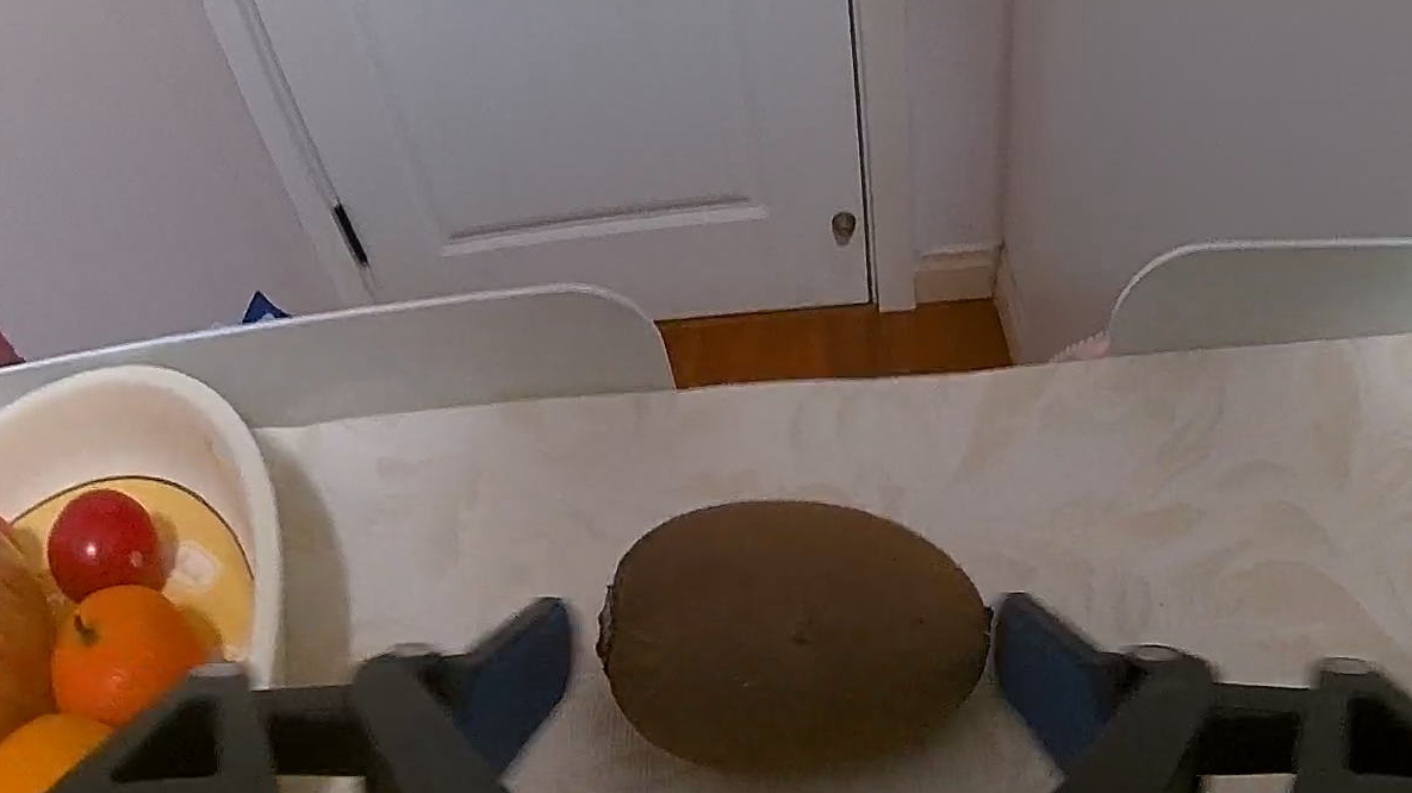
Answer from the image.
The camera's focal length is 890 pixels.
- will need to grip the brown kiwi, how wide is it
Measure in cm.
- Approx. 4.4 cm.
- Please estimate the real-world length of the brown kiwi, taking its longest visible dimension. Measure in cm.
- Approx. 6.2 cm.
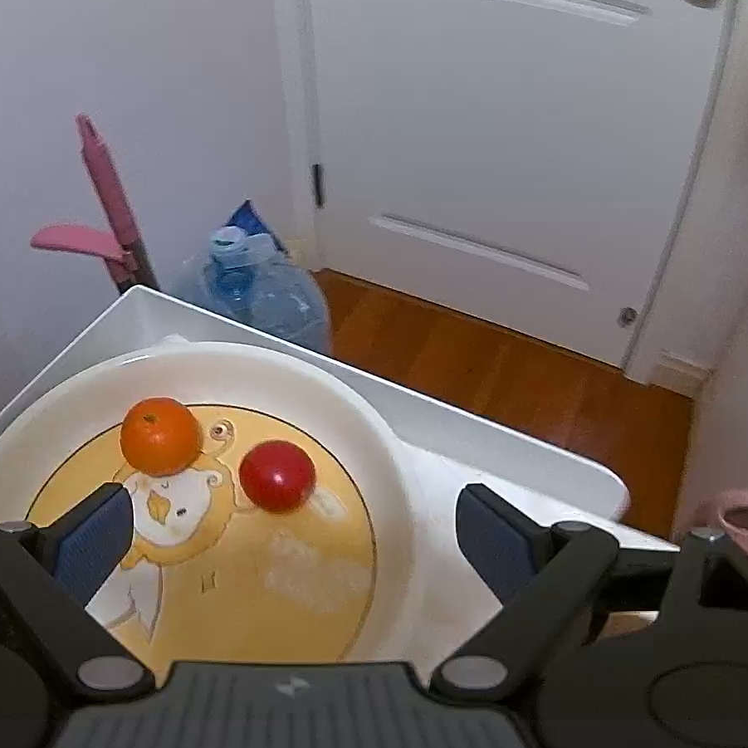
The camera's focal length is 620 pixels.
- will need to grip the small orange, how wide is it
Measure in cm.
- Approx. 3.6 cm.
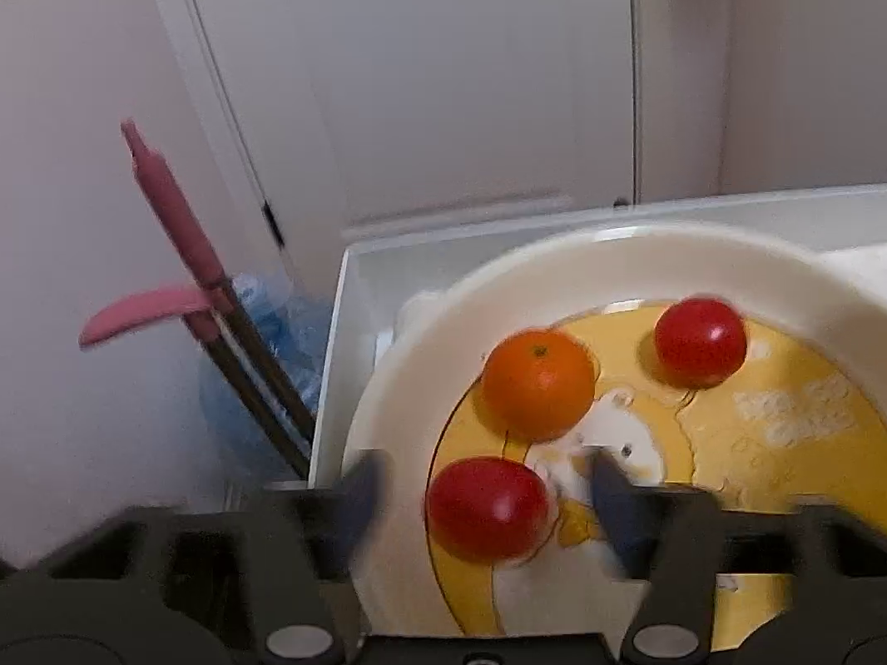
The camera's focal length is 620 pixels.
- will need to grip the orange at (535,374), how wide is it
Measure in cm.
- Approx. 3.6 cm.
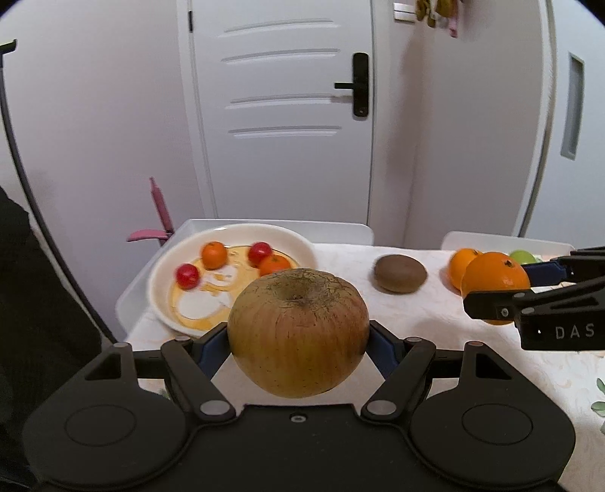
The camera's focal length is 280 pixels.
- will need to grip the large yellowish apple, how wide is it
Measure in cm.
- Approx. 6.4 cm.
